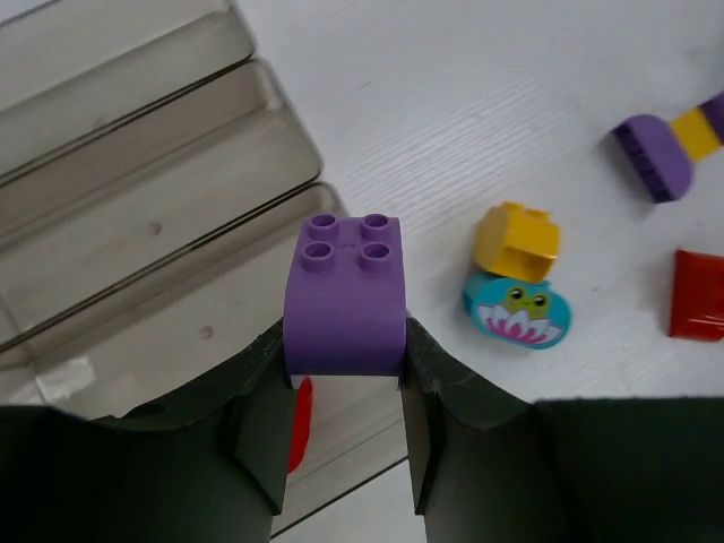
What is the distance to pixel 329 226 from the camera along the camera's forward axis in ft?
0.435

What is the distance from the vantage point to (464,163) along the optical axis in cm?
31.0

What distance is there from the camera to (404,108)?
310 millimetres

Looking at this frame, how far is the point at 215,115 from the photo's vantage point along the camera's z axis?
30.2cm

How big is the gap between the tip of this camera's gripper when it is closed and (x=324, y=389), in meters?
0.159

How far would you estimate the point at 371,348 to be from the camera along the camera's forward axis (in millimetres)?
112

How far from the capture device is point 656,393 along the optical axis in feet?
1.011

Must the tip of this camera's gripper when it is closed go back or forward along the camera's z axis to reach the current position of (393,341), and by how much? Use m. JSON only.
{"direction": "back", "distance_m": 0.037}

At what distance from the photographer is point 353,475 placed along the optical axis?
11.57 inches

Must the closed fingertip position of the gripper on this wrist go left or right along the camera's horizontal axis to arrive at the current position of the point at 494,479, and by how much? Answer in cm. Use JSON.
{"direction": "right", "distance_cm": 2.0}

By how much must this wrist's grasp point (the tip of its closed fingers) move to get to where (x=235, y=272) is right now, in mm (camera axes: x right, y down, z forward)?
(-81, -20, 147)

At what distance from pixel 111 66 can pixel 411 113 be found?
8.21 inches

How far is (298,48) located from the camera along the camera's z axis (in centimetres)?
30.9

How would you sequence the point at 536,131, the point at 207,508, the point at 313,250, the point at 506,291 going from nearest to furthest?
the point at 207,508 → the point at 313,250 → the point at 506,291 → the point at 536,131

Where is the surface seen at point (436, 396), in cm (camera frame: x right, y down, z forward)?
(1.3, 2.1, 8.0)

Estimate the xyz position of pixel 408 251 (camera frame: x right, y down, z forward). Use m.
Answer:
(0.030, -0.018, 0.305)

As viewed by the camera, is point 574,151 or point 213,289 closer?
point 213,289

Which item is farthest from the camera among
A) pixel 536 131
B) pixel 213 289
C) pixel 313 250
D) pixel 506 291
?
pixel 536 131

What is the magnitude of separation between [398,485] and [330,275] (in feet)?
0.744

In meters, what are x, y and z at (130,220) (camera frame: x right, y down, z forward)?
(-0.157, -0.039, 0.294)

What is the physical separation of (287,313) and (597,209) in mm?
279

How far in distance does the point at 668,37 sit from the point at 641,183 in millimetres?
113

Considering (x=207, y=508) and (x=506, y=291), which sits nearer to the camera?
(x=207, y=508)

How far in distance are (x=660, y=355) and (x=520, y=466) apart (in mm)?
335

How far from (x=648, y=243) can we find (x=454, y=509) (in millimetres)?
317

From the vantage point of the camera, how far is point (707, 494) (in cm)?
3.0
